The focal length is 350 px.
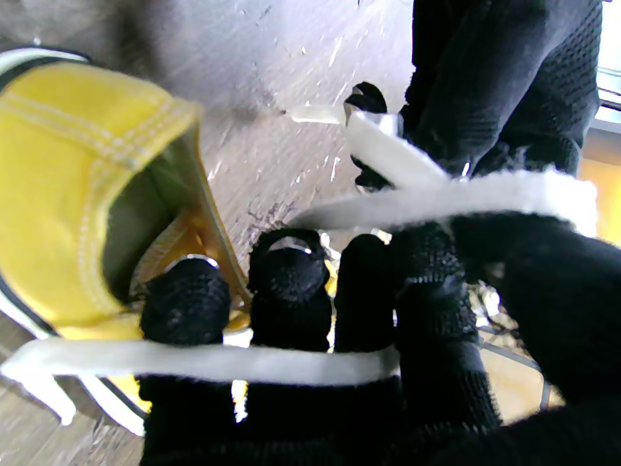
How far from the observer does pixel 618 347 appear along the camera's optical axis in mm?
50

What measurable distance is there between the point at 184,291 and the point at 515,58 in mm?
113

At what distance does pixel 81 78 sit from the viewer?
76 millimetres

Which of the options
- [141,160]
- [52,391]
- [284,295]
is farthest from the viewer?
[52,391]

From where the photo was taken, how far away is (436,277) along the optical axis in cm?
9.4

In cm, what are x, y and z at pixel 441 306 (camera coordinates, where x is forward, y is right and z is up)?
(9.6, 3.6, -2.0)

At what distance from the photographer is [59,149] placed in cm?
7.0

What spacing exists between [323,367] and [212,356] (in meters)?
0.030

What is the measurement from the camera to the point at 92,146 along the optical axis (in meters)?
0.068

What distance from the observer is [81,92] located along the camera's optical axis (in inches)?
2.85

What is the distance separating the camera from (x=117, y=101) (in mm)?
71

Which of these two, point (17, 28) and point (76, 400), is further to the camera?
point (76, 400)

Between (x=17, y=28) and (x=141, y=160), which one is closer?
(x=141, y=160)

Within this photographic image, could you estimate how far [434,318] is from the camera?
0.316 feet

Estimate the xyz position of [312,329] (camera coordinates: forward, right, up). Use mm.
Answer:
(100, 1, -27)

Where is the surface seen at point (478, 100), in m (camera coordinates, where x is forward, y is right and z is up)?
(0.105, 0.051, 0.040)

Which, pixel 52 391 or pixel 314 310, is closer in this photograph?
pixel 314 310

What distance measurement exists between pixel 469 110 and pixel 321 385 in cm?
9.1

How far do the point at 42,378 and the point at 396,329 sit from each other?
0.143 metres

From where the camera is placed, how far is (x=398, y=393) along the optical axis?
0.099 metres

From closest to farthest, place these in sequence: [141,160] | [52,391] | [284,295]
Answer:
[141,160] → [284,295] → [52,391]

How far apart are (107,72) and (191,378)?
73mm

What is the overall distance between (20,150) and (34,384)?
0.116 metres
